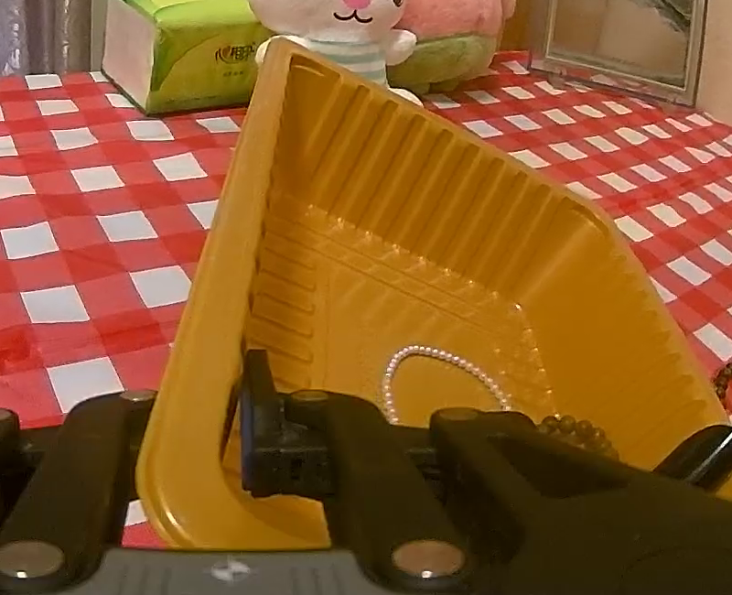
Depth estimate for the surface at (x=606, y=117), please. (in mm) approx. 658 mm
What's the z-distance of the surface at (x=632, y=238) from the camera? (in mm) approx. 465 mm
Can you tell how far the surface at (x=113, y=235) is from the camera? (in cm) approx. 34.3 cm
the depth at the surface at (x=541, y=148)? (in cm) approx. 56.5 cm
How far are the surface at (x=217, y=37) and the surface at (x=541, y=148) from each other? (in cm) approx. 28.7 cm
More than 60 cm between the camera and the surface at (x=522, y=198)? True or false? false
